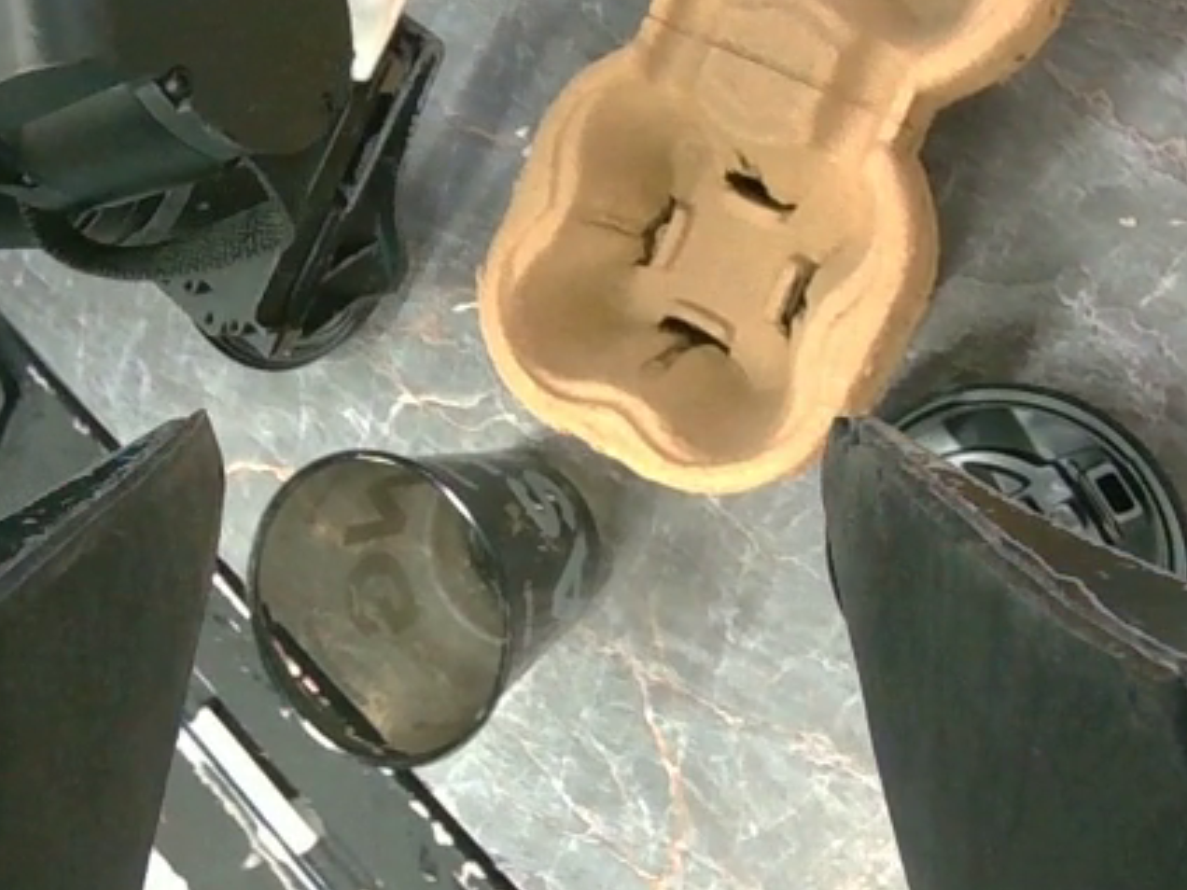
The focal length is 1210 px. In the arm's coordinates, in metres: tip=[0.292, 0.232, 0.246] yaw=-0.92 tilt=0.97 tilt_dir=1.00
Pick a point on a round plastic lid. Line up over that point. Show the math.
Round plastic lid: at (1028, 440)
Going straight down, the gripper lands at: (826, 374)
Gap right in the picture ≈ 0.042 m
Gap up in the picture ≈ -0.019 m
Picture right, in the arm's axes = (cos(yaw), sin(yaw)) = (cos(-0.92), sin(-0.92)) = (0.606, -0.796)
Picture up, in the arm's axes = (-sin(yaw), cos(yaw)) = (0.796, 0.606)
Move = gap right × picture right + gap up × picture up = 0.042 × (0.606, -0.796) + (-0.019) × (0.796, 0.606) = (0.010, -0.045) m
Target = tip + move = (0.292, 0.232) + (0.010, -0.045) = (0.302, 0.187) m
Length of the move = √(0.010² + (-0.045)²) = 0.046 m
Already lined up (within 0.02 m)? 0.046 ≥ 0.02, so no
